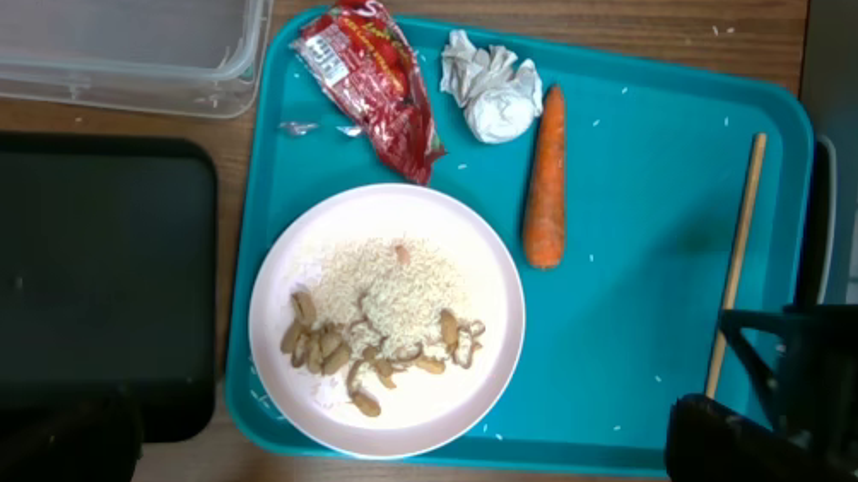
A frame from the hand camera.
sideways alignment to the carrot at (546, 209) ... right by 4 inches
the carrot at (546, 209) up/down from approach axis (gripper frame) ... down by 4 inches
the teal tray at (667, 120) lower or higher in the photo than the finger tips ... higher
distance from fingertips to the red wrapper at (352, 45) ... 12 inches
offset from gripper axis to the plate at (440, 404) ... right by 1 inch, down by 9 inches
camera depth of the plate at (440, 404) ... 15 inches
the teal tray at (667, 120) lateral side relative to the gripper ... right
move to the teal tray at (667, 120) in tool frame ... right by 8 inches, down by 2 inches, forward by 13 inches
